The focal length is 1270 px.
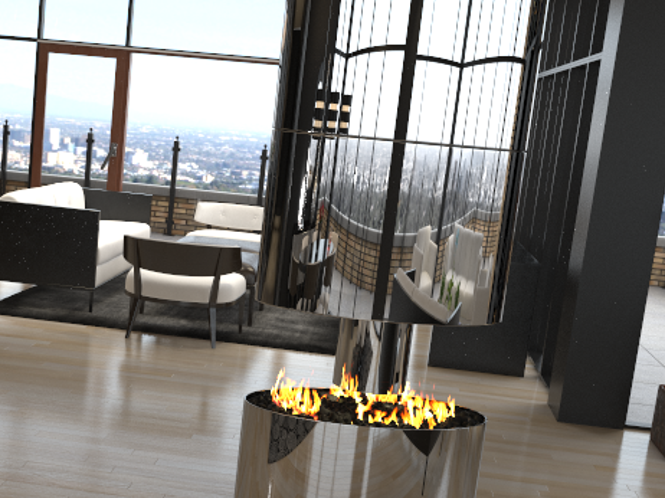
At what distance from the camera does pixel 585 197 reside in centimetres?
737

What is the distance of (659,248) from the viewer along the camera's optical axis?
722 cm

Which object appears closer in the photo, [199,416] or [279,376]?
[279,376]

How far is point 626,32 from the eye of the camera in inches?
276

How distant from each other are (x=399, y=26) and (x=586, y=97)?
4387 mm

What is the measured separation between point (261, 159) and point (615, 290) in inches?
322

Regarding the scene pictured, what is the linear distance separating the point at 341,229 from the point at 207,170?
10.8 meters

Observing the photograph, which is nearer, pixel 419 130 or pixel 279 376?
pixel 419 130

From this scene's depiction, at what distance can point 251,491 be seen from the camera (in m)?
4.44

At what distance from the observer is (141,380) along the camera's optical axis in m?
7.04

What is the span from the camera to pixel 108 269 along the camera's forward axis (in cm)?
941

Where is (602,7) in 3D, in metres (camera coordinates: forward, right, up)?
(8.30, 1.64, 1.46)

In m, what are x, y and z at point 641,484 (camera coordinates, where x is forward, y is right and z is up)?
(6.08, 1.44, -1.11)

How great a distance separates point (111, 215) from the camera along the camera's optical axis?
430 inches

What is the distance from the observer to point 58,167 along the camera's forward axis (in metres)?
13.1

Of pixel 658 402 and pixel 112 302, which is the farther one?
pixel 112 302

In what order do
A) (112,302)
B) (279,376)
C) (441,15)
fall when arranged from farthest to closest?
(112,302), (279,376), (441,15)

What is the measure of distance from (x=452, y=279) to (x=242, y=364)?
3653 millimetres

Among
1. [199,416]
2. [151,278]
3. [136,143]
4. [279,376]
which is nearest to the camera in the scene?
[279,376]

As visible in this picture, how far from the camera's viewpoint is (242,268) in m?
9.12

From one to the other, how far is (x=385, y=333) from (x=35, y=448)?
1.87 metres

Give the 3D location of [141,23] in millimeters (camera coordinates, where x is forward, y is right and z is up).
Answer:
(12969, -1927, 2259)

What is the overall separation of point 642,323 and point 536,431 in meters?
0.87
